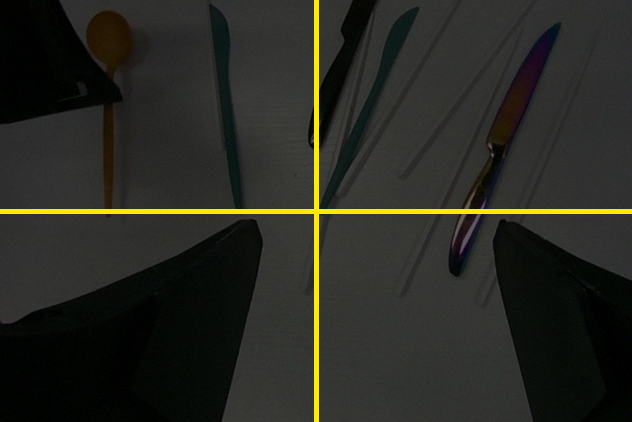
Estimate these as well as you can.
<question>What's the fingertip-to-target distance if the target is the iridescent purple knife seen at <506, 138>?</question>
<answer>About 227 mm.</answer>
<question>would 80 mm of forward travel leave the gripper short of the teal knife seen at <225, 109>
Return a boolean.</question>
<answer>True</answer>
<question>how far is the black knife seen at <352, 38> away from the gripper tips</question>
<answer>Roughly 266 mm.</answer>
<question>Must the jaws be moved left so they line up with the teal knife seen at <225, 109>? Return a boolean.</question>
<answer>True</answer>
